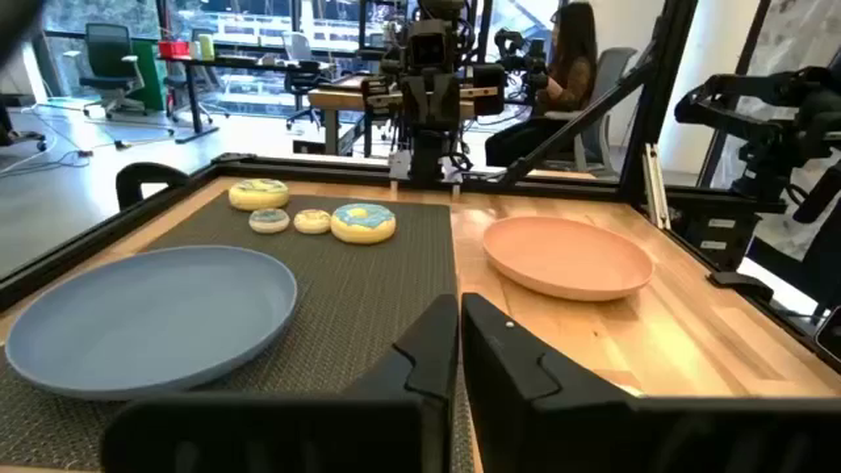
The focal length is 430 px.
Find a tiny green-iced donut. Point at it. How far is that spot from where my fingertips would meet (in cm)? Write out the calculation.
Where the fingertips would meet: pixel (463, 316), depth ≈ 11.0 cm
Tiny green-iced donut: pixel (363, 222), depth ≈ 50.9 cm
Ahead = object depth - fingertip depth = 50.9 - 11.0 = 39.9 cm
Right of the fingertips ≈ -8.3 cm
Down from the fingertips ≈ -4.2 cm
Total distance = √(ahead² + right² + down²) = √(39.9² + (-8.3)² + (-4.2)²) = 41.0 cm
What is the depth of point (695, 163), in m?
3.438
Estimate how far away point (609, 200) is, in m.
0.741
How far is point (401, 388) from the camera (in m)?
0.061
